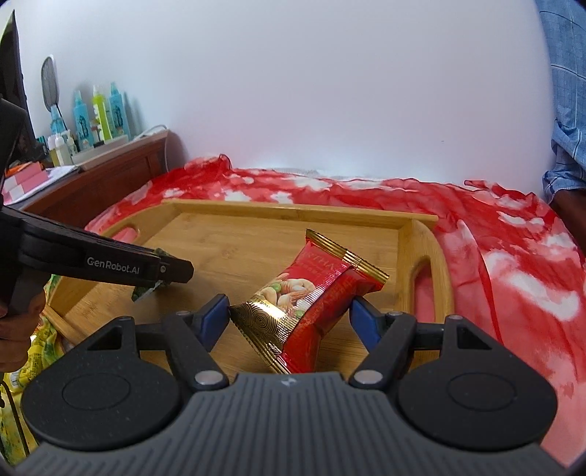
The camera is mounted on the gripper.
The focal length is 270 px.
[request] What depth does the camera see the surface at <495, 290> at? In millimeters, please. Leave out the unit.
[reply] 187
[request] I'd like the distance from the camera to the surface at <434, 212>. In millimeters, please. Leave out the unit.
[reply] 326
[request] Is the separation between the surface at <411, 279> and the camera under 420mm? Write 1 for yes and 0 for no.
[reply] 1
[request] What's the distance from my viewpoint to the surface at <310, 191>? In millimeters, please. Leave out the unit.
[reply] 430
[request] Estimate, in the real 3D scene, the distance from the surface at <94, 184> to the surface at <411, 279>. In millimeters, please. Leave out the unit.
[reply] 620
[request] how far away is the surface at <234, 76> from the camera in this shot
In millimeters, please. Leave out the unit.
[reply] 555
